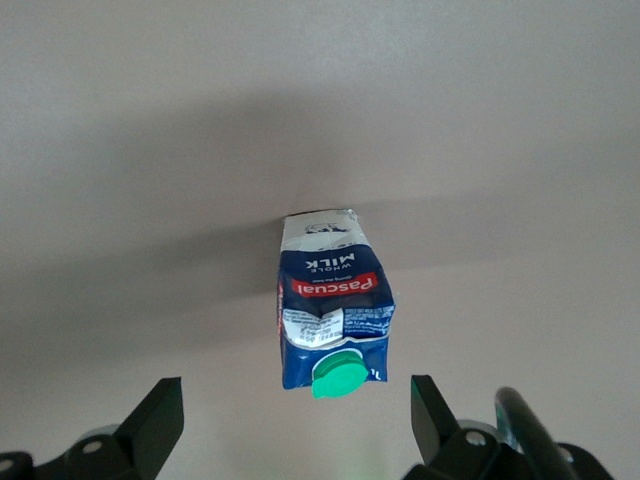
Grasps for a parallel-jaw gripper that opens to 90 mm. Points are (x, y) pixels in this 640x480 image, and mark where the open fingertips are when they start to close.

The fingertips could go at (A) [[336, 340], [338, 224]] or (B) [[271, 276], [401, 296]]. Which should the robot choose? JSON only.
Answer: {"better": "B", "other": "finger_hits_object"}

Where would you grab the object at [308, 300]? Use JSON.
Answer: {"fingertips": [[268, 332], [401, 331]]}

